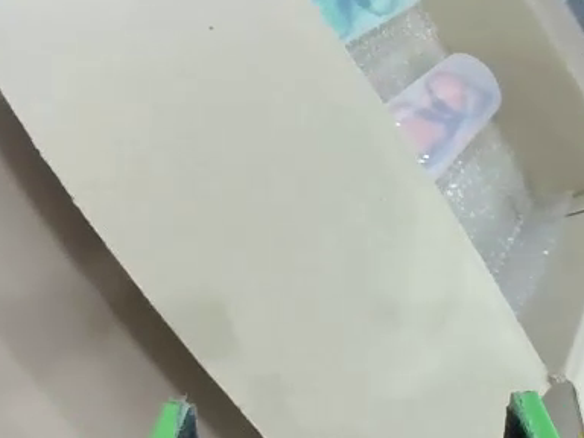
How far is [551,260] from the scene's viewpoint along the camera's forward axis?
0.37m

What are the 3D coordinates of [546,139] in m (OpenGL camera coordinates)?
(0.224, 0.074, -0.451)

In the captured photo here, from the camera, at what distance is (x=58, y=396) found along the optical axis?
21.3cm

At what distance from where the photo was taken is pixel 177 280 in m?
0.20

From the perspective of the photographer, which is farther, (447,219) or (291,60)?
(447,219)

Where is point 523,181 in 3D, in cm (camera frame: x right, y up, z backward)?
(21.2, 3.7, -47.5)

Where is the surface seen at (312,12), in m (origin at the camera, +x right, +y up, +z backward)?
(0.008, 0.090, -0.229)

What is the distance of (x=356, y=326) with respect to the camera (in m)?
0.23

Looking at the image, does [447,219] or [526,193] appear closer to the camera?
[447,219]

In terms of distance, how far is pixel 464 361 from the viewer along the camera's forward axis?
0.24 meters

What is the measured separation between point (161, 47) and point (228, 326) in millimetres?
111

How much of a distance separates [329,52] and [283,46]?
0.067ft

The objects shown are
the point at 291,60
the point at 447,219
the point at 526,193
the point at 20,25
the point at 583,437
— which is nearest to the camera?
the point at 20,25

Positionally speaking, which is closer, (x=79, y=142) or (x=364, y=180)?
(x=79, y=142)

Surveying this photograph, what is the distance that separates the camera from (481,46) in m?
0.44

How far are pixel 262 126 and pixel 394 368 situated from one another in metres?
0.12

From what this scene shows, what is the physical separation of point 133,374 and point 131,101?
120 millimetres

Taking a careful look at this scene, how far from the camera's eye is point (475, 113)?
408mm

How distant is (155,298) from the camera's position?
198mm

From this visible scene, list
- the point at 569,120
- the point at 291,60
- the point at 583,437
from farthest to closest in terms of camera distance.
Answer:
the point at 569,120, the point at 583,437, the point at 291,60

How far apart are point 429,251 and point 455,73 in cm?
22.3

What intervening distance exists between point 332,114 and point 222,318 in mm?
95

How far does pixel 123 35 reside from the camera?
201 mm
